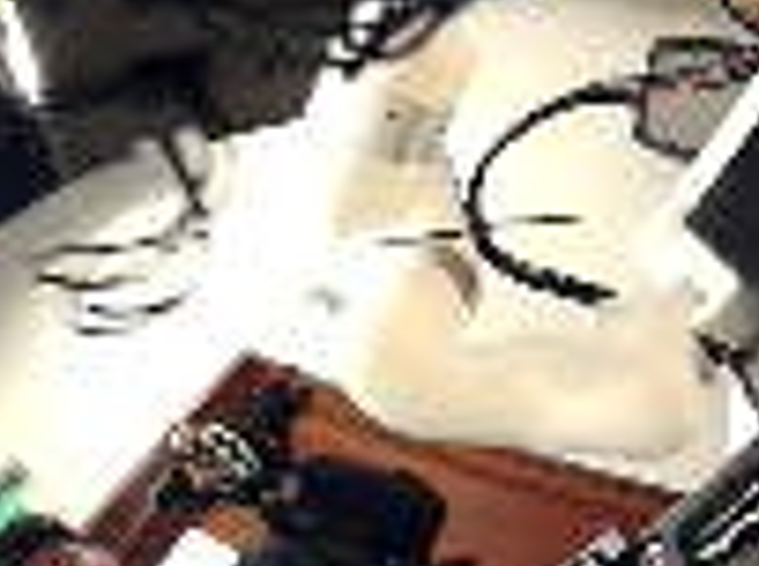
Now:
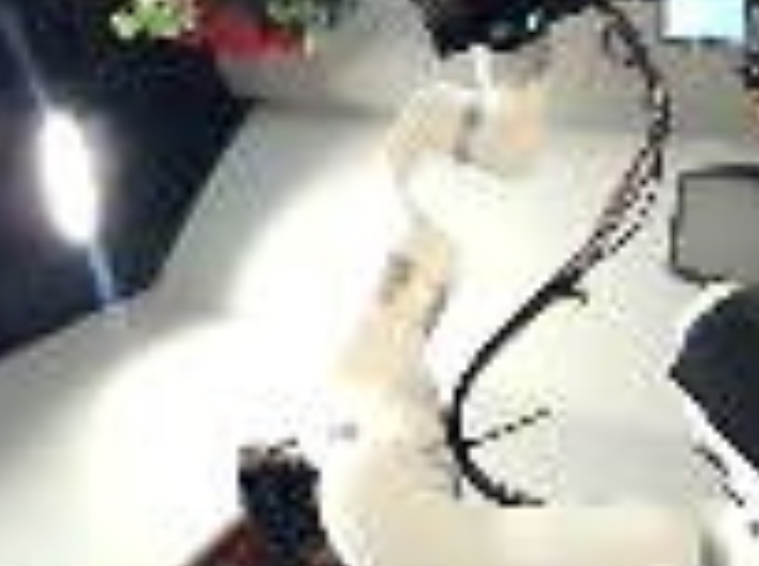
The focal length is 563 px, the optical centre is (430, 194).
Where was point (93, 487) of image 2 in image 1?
[70, 365]
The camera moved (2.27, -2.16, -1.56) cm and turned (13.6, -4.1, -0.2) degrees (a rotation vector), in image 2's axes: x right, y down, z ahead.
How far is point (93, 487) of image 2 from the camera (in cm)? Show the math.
Same point in image 1: (70, 365)
Lens distortion: too large to triangulate
Depth by eye ≈ 154.2 cm
